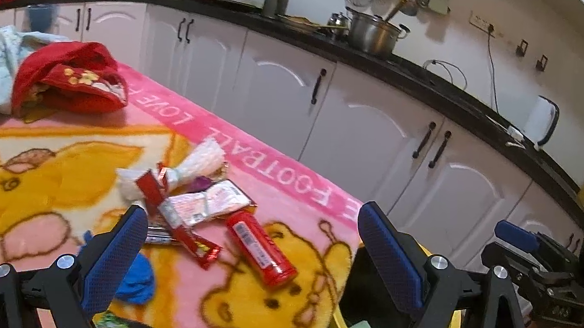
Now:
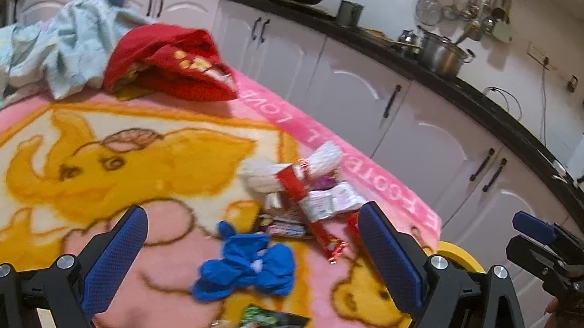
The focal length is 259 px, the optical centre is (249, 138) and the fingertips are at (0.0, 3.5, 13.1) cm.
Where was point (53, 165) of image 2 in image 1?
out of view
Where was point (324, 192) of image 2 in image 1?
[198, 194]
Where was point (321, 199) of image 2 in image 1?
[192, 202]
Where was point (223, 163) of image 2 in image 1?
[104, 173]
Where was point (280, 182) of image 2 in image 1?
[140, 188]
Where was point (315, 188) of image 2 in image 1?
[190, 191]
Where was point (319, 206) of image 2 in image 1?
[191, 210]
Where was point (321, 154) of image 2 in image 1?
[199, 154]
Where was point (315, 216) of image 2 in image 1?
[176, 221]
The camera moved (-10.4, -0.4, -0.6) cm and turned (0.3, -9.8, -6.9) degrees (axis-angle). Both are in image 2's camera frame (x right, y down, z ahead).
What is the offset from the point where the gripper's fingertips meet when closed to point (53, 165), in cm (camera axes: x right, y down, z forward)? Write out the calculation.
Same point in image 1: out of view, so can't triangulate
Depth by eye ≈ 22.9 cm
Right of the camera ≈ -22.1 cm
Down from the camera ≈ 3.0 cm
Offset = (right, down, depth) - fingertips = (-22.1, 3.0, 22.9) - (0.0, 3.5, 13.1) = (-22.1, -0.5, 9.8) cm
Would the fingertips close on that exact spot? no
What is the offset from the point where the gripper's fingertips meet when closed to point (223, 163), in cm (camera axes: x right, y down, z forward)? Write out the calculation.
Same point in image 1: (104, 173)
Lens distortion: too large to triangulate
Depth by eye ≈ 32.7 cm
Right of the camera = (x - centre x) · depth / focal length = (223 - 249) · 32.7 / 259 = -3.3 cm
Down from the camera = (y - centre y) · depth / focal length = (163 - 138) · 32.7 / 259 = 3.2 cm
Offset = (right, down, depth) - fingertips = (-3.3, 3.2, 32.7) - (0.0, 3.5, 13.1) = (-3.3, -0.3, 19.6) cm
Would the fingertips close on that exact spot? no
